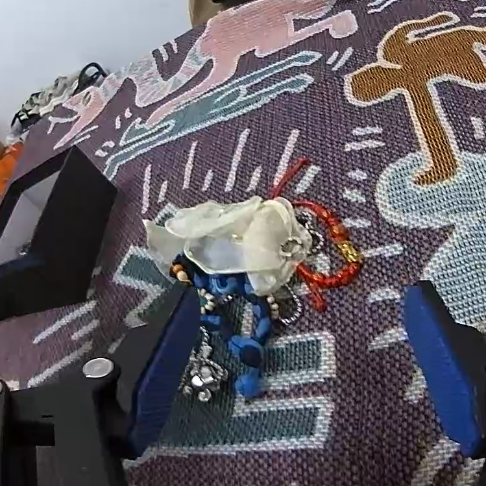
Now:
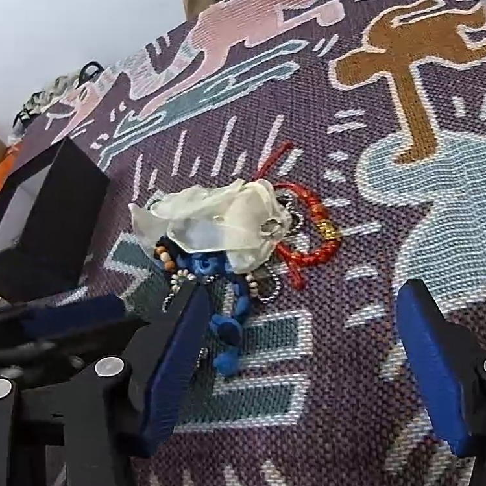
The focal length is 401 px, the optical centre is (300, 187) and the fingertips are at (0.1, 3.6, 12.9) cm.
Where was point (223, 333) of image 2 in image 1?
[245, 356]
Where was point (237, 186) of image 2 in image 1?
[255, 204]
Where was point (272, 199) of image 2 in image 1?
[292, 218]
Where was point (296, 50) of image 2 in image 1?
[309, 63]
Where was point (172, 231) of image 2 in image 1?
[190, 250]
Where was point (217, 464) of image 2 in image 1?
[239, 485]
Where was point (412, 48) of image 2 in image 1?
[428, 65]
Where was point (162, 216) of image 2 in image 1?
[178, 233]
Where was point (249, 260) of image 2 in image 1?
[270, 282]
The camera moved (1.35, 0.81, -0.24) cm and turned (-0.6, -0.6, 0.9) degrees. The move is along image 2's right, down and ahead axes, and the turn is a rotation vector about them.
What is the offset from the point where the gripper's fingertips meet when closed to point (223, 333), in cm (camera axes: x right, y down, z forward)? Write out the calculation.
Same point in image 1: (245, 356)
Lens distortion: significant, but it mostly cancels in the depth
Corrected for the turn = (245, 356) rotated by (0.6, 0.6, -0.9) degrees = (252, 352)
Parallax in x = 252 - 223 = 29 px
Pixels from centre = 252 - 300 = -48 px
Depth = (focal length · move right - pixels from centre · move ahead) / parallax = (401 · 1.35 - (-48) · (-0.24)) / 29 = (541.35 - 11.52) / 29 = 529.83 / 29 = 18.3 cm
Right of the camera ≈ -3.7 cm
Down from the camera ≈ 7.1 cm
From the fingertips = (right, down, depth) - fingertips = (-3.7, 7.1, 18.3) - (0.1, 3.6, 12.9) = (-3.8, 3.5, 5.4) cm
Between the fingers? no
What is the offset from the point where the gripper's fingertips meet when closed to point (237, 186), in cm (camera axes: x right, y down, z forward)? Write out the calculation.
Same point in image 1: (255, 204)
Lens distortion: small
Corrected for the turn = (255, 204) rotated by (0.6, 0.6, -0.9) degrees = (260, 200)
Parallax in x = 260 - 237 = 23 px
Pixels from centre = 260 - 300 = -40 px
Depth = (focal length · move right - pixels from centre · move ahead) / parallax = (401 · 1.35 - (-40) · (-0.24)) / 23 = (541.35 - 9.6) / 23 = 531.75 / 23 = 23.1 cm
Right of the camera = (x - centre x) · depth / focal length = (237 - 300) · 23.1 / 401 = -3.6 cm
Down from the camera = (y - centre y) · depth / focal length = (186 - 187) · 23.1 / 401 = -0.1 cm
From the fingertips = (right, down, depth) - fingertips = (-3.6, -0.1, 23.1) - (0.1, 3.6, 12.9) = (-3.7, -3.7, 10.2) cm
Between the fingers? no
